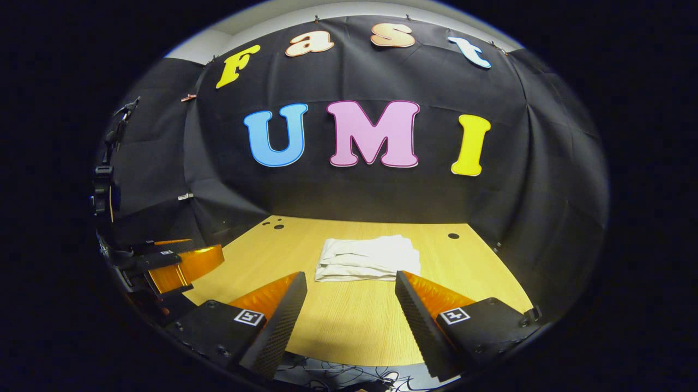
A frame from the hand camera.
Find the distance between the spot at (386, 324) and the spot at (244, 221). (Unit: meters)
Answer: Estimated: 0.974 meters.
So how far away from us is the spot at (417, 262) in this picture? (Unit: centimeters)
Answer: I'd say 54.0 centimeters.
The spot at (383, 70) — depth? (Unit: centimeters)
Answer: Roughly 50.8 centimeters.
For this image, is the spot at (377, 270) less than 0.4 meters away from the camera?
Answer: No.
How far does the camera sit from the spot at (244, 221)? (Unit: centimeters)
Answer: Roughly 92.2 centimeters from the viewpoint.
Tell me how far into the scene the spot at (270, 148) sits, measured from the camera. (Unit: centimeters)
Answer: Depth: 70.0 centimeters.
